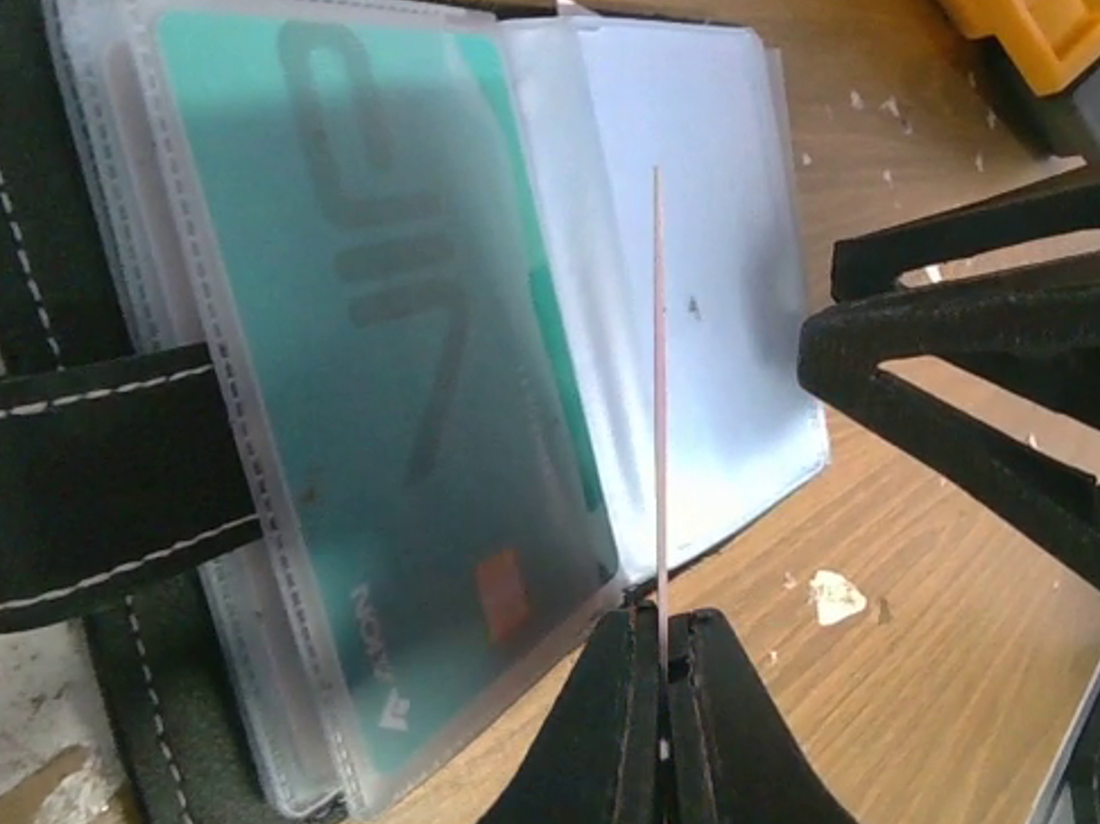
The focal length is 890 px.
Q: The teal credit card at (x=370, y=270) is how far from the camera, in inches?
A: 4 inches
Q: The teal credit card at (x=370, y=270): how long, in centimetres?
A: 9 centimetres
